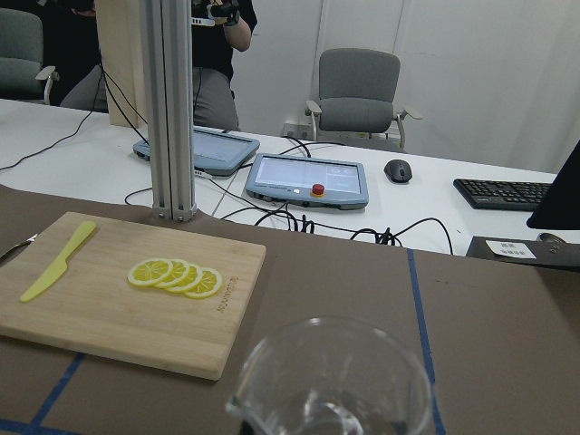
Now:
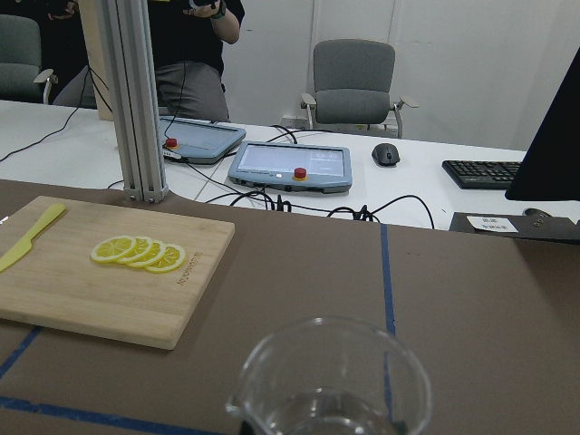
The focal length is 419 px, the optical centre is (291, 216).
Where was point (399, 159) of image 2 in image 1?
[411, 176]
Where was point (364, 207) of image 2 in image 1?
[388, 229]
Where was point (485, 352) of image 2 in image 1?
[520, 386]
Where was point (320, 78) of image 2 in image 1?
[325, 86]
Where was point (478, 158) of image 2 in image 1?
[488, 177]
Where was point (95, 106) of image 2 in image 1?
[106, 110]
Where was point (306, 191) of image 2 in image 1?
[323, 207]
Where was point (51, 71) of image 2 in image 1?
[53, 68]
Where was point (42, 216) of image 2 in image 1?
[73, 234]
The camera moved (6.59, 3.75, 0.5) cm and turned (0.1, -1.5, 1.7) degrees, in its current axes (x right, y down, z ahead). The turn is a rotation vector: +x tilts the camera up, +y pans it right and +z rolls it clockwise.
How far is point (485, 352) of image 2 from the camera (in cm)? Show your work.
In image 1: (520, 386)
Lens distortion: small
Without the rotation = (520, 386) rotated by (-0.1, 1.5, -1.7) degrees = (540, 382)
Parallax in x = 540 − 485 = 55 px
Pixels from centre = 540 − 291 = 249 px
Depth = (focal length × move right − pixels from centre × move ahead) / parallax = (419 × 6.59 − 249 × 0.5) / 55 = (2761.21 − 124.5) / 55 = 2636.71 / 55 = 47.9 cm
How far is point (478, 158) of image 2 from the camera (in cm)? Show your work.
In image 1: (488, 177)
Lens distortion: small
Without the rotation = (488, 177) rotated by (-0.1, 1.5, -1.7) degrees = (500, 171)
Parallax in x = 500 − 478 = 22 px
Pixels from centre = 500 − 291 = 209 px
Depth = (focal length × move right − pixels from centre × move ahead) / parallax = (419 × 6.59 − 209 × 0.5) / 22 = (2761.21 − 104.5) / 22 = 2656.71 / 22 = 120.8 cm
